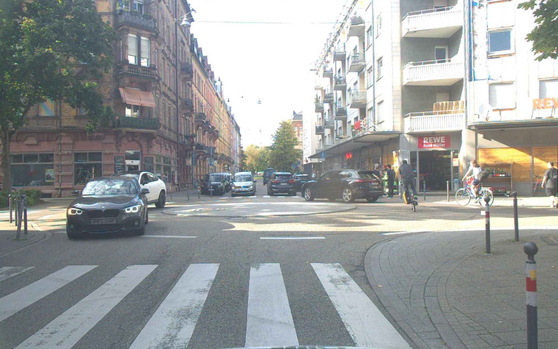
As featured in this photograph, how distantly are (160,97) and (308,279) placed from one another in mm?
32859

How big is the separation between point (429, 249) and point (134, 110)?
28924 mm

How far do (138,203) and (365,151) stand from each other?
92.4ft

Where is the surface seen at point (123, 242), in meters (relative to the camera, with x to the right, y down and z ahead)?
(-3.55, 1.49, 10.38)

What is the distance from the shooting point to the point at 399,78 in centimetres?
2809

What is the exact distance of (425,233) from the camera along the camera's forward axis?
11.3m

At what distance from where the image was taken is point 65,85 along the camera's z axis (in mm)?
27929

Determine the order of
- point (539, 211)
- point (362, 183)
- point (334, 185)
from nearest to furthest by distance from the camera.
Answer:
point (539, 211)
point (362, 183)
point (334, 185)

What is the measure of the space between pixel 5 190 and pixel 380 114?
925 inches

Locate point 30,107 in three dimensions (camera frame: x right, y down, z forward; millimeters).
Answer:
(-14874, -3578, 27551)

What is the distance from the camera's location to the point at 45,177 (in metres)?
32.4

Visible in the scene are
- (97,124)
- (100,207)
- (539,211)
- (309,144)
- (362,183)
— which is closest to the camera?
(100,207)

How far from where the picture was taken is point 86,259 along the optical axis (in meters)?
8.17

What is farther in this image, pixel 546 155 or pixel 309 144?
pixel 309 144

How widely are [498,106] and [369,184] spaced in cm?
903

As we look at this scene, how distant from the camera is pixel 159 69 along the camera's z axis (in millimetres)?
36936

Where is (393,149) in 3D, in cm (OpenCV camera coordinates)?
(695, -138, 2982)

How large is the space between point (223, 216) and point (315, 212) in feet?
10.3

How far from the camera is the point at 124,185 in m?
13.0

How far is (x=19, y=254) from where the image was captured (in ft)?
29.5

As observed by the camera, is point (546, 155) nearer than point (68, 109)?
Yes

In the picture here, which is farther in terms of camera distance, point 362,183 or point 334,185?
point 334,185

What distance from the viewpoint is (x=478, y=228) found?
11904mm
